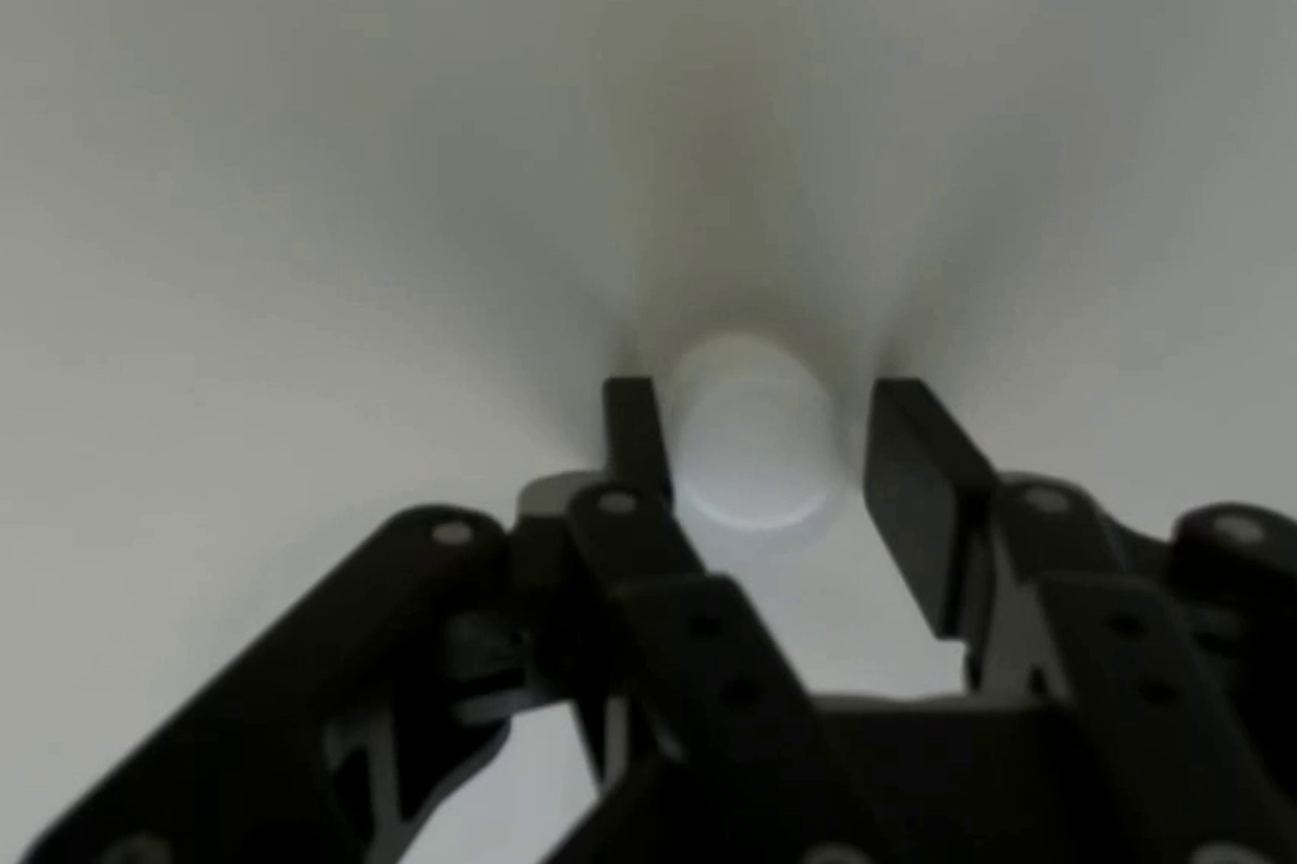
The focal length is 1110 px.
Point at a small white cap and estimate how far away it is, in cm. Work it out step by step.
Pixel: (757, 456)
Endpoints: (715, 332), (785, 542)
Size in pixels = sqrt((785 - 715)^2 + (542 - 332)^2) = 221 px
Physical size ≈ 3.4 cm
Depth = focal length * physical size / size in pixels = 1110 * 3.4 / 221 = 17.1 cm
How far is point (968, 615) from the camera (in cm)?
13.7
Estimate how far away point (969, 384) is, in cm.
16.4
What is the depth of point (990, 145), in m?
0.158
